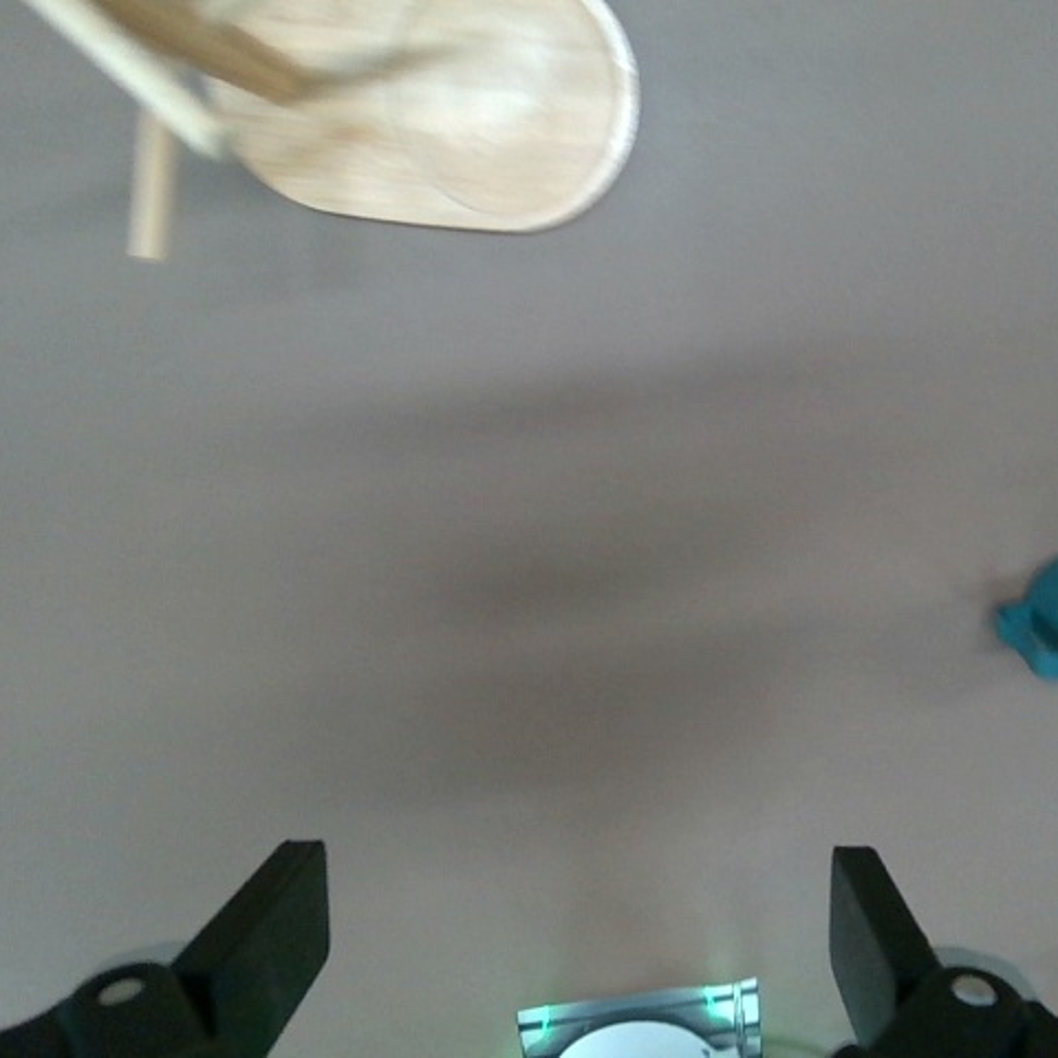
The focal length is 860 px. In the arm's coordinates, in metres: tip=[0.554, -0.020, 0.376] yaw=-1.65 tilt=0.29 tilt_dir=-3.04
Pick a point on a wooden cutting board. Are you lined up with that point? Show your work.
Wooden cutting board: pixel (486, 115)
Where the gripper would land: (583, 413)
Offset right in the picture ≈ -0.045 m
Offset up in the picture ≈ 0.163 m
Picture right, in the arm's axes = (cos(yaw), sin(yaw)) = (cos(-1.65), sin(-1.65)) = (-0.079, -0.997)
Picture up, in the arm's axes = (-sin(yaw), cos(yaw)) = (0.997, -0.079)
Move = offset right × picture right + offset up × picture up = -0.045 × (-0.079, -0.997) + 0.163 × (0.997, -0.079) = (0.166, 0.032) m
New position = tip + move = (0.554, -0.020) + (0.166, 0.032) = (0.720, 0.012) m
Length of the move = √(0.166² + 0.032²) = 0.169 m
Lined up (within 0.02 m)? 0.169 ≥ 0.02, so no
